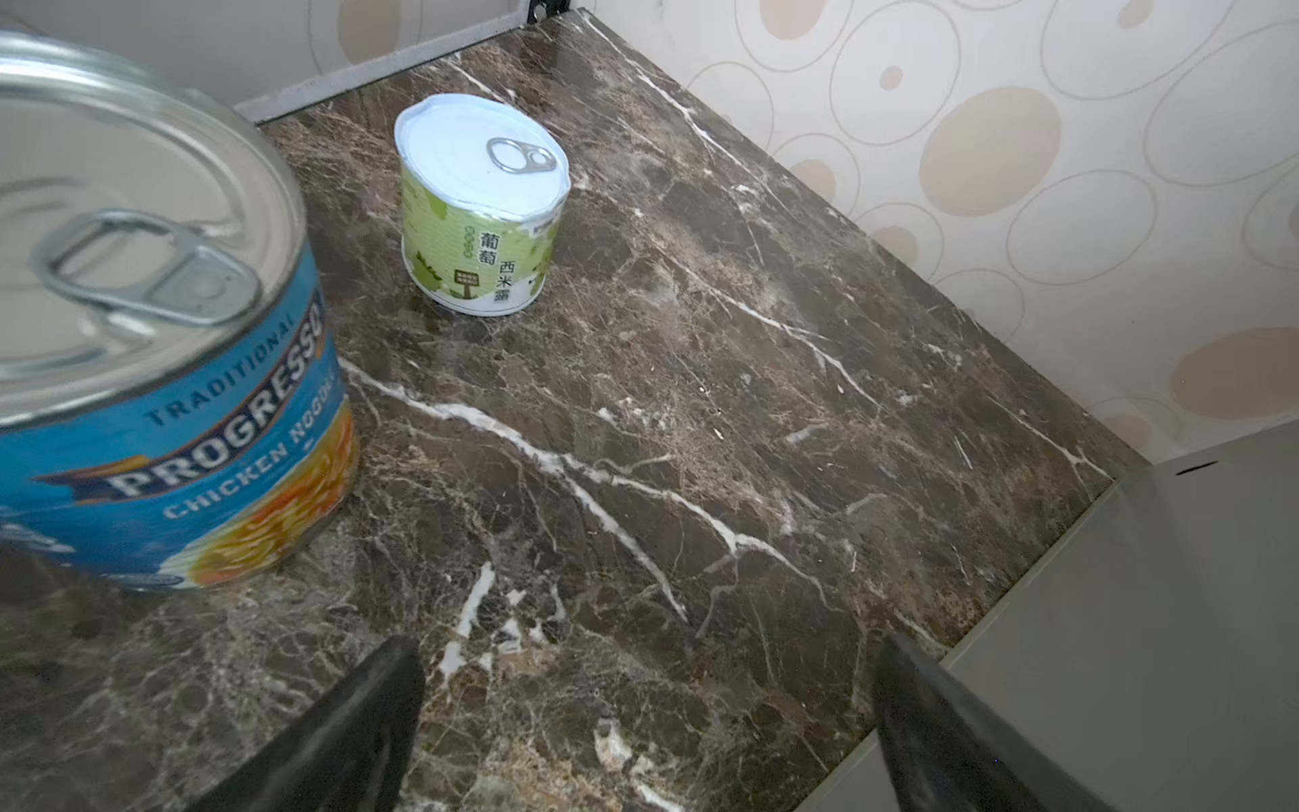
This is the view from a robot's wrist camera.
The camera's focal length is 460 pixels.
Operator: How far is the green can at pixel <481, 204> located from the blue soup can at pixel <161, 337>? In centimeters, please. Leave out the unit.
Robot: 12.9
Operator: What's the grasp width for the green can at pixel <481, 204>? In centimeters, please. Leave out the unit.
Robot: 7.2
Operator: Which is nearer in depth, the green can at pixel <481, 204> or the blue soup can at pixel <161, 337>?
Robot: blue soup can
